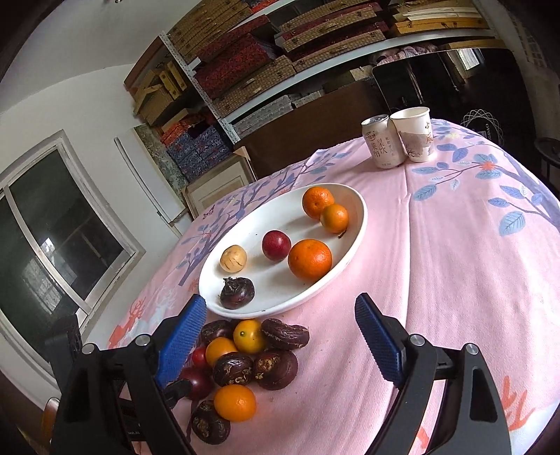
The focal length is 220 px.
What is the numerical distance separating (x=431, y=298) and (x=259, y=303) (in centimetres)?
18.1

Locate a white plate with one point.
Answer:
(357, 224)

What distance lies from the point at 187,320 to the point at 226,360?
0.102m

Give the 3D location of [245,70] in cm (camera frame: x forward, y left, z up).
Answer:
(86.0, 18.7, 87.5)

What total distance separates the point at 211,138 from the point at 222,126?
0.599 feet

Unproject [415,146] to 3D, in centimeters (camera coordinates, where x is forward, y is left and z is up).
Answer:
(27.8, -21.8, 15.1)

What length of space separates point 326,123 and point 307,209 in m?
0.911

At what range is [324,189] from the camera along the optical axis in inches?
12.59

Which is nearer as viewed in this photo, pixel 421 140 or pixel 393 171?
pixel 421 140

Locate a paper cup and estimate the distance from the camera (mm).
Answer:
(415, 135), 264 mm

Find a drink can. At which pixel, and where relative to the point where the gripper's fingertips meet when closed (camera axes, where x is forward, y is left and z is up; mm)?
(383,145), offset (183, -171, 194)

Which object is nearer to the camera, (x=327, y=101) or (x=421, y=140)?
(x=421, y=140)

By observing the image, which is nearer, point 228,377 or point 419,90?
point 228,377

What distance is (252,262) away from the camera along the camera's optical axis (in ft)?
1.063

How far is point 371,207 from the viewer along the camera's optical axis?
0.282 meters

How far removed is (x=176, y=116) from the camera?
1.331 meters

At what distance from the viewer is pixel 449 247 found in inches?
6.28

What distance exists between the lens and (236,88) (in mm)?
996

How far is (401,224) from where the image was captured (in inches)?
8.85

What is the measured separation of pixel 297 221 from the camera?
349 millimetres
